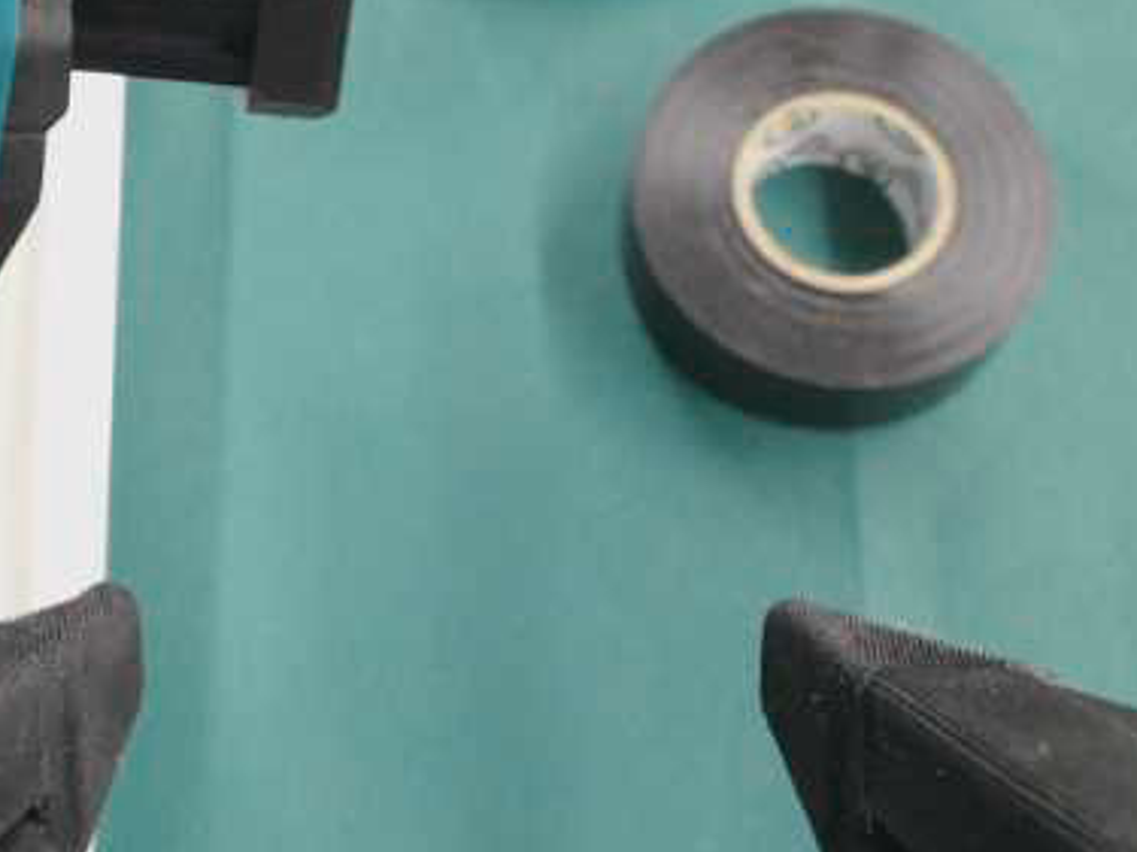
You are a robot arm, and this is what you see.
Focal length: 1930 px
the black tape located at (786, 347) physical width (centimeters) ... 7
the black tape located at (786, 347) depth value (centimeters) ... 31
